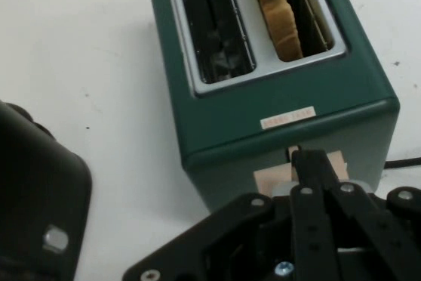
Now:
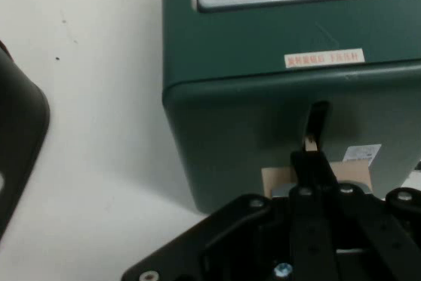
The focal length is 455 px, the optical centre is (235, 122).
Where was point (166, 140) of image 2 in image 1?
[187, 180]
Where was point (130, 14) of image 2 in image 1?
[139, 79]
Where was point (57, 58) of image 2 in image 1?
[87, 127]
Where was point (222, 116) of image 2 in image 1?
[225, 169]
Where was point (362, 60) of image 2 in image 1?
[314, 114]
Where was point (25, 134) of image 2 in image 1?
[76, 197]
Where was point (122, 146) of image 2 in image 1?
[153, 191]
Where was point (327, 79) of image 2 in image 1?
[292, 132]
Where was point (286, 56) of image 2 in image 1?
[261, 120]
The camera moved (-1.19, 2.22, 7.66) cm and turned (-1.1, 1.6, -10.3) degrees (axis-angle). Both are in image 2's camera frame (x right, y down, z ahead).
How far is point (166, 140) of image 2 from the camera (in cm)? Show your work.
Match in image 1: (187, 180)
Lens distortion: small
Corrected for the turn = (187, 180) rotated by (1.1, -1.6, 10.3) degrees = (165, 161)
Parallax in y = 161 − 140 = 21 px
Pixels from centre = 161 − 122 = 39 px
Depth = (focal length × move down − pixels from centre × move ahead) / parallax = (455 × 2.22 − 39 × 7.66) / 21 = (1010.1 − 298.74) / 21 = 711.36 / 21 = 33.9 cm
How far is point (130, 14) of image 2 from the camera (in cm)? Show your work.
Match in image 1: (139, 79)
Lens distortion: small
Corrected for the turn = (139, 79) rotated by (1.1, -1.6, 10.3) degrees = (136, 52)
Parallax in y = 52 − 14 = 38 px
Pixels from centre = 52 − 122 = -70 px
Depth = (focal length × move down − pixels from centre × move ahead) / parallax = (455 × 2.22 − (-70) × 7.66) / 38 = (1010.1 − (-536.2)) / 38 = 1546.3 / 38 = 40.7 cm
